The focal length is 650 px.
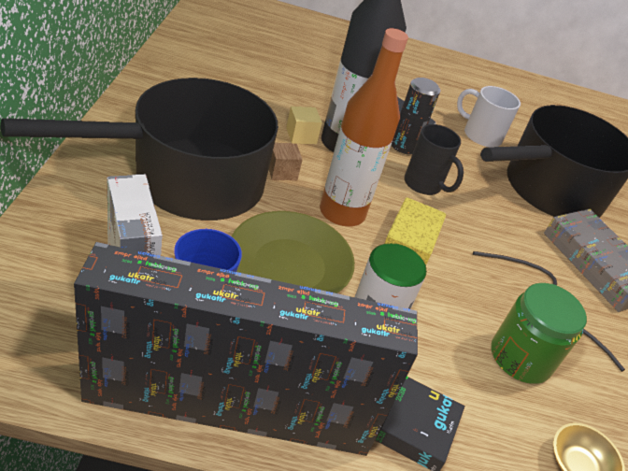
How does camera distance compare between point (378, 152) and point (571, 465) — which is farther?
point (378, 152)

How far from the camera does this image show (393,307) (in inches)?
24.97

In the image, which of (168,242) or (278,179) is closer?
(168,242)

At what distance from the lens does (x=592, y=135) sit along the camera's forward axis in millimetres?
1213

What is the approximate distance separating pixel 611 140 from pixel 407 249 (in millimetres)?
601

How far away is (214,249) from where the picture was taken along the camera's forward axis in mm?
802

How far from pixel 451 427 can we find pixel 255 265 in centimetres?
33.5

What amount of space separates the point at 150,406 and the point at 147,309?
0.16m

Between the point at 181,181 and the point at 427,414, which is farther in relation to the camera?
the point at 181,181

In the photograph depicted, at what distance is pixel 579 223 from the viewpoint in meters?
1.06

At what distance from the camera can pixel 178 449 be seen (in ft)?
2.26

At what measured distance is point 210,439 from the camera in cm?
70.4

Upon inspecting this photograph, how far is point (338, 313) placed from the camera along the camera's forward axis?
615 mm

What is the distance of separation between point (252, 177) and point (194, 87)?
191mm

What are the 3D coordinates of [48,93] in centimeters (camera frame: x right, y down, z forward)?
(-36.6, -19.5, 91.8)

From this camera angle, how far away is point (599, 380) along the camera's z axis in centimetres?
87.3

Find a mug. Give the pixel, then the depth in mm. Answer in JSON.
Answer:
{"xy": [490, 116], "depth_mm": 1216}

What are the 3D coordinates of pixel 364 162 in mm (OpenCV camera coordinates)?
(72, -103, 917)

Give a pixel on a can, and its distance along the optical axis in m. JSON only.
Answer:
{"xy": [392, 276], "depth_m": 0.782}
